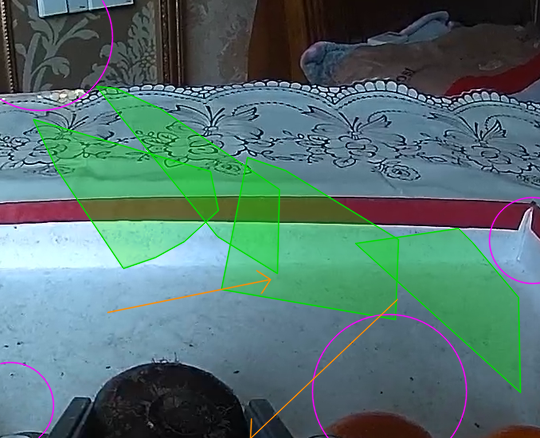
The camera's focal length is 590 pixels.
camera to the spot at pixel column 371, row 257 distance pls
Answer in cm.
29.0
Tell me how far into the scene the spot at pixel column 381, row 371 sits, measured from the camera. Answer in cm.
22.4
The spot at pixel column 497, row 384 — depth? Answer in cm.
22.1
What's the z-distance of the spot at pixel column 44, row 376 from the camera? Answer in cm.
20.8
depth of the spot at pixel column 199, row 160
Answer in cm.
41.4
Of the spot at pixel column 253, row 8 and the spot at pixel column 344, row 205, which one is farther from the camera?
spot at pixel column 253, row 8
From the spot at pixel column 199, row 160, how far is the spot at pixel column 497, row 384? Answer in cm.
26.1
